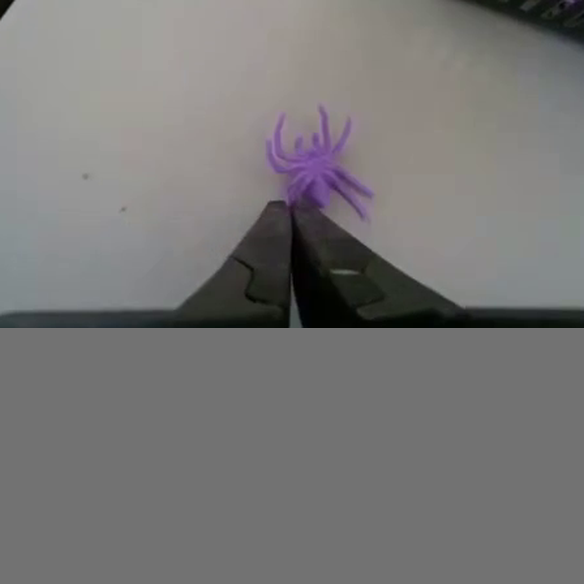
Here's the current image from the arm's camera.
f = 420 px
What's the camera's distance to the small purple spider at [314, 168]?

10.2 centimeters

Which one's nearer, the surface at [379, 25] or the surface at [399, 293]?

the surface at [399, 293]

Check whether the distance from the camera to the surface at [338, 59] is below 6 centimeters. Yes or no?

no

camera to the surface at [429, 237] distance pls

10.3 centimeters

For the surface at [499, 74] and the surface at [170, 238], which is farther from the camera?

the surface at [499, 74]

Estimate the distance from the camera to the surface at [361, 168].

10.5 centimeters

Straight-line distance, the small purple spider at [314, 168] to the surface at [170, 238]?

3.7 centimeters

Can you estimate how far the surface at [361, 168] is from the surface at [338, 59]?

3.0 centimeters

